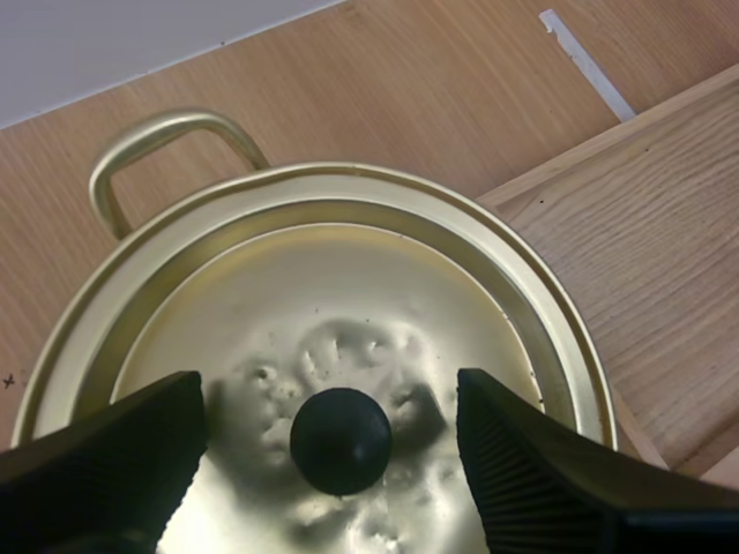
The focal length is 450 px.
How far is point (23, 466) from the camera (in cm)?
6.3
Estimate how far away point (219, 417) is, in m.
0.129
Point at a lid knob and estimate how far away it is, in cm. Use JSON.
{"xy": [341, 439], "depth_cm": 10.4}
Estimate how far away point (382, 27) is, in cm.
26.4
